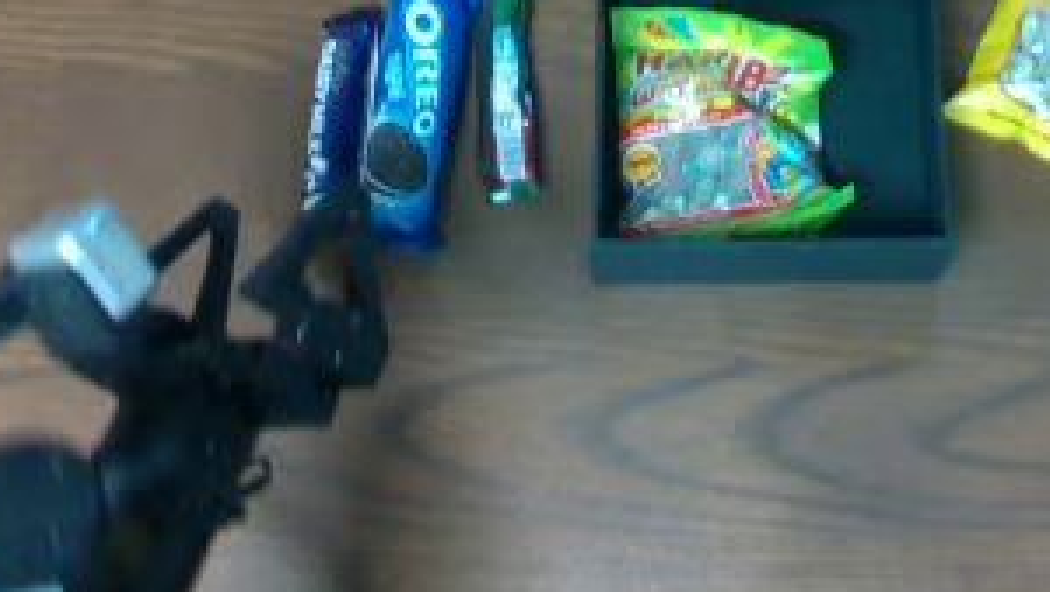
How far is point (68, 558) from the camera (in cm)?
52.7
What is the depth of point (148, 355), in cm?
63.7
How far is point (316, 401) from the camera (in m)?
0.645
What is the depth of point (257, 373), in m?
0.622
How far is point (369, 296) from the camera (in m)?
0.663
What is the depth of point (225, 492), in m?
0.635
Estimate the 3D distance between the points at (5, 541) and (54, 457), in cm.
3.1
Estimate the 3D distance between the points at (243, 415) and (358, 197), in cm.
10.1
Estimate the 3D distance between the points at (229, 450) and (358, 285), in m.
0.083
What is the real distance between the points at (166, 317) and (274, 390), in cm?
5.9
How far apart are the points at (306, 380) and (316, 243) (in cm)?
5.6
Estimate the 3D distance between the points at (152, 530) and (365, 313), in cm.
12.1
